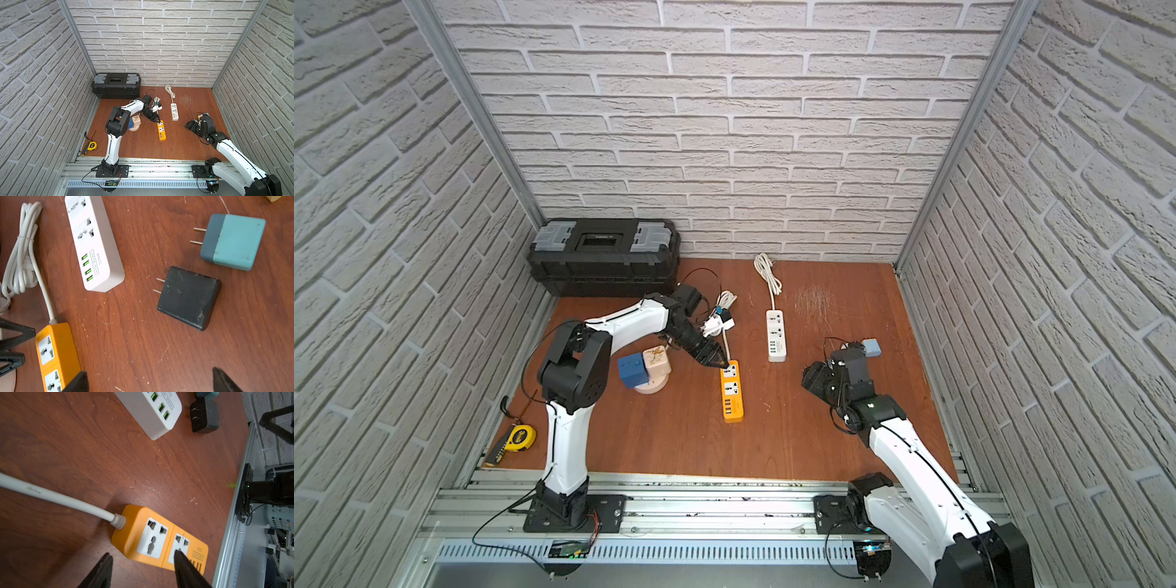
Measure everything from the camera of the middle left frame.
What's the lateral misalignment of the teal plug at pixel (232,241) relative to the jaws? (in cm) Number only. Count left as positive.
Answer:
-6.6
What's the lateral misalignment of the orange socket strip at pixel (65,336) relative to the jaws? (in cm) Number only. Positive means left.
Answer:
14.1
Check: the white socket strip at pixel (93,237) lies to the left of the end effector? Return a boolean.
Answer:
true
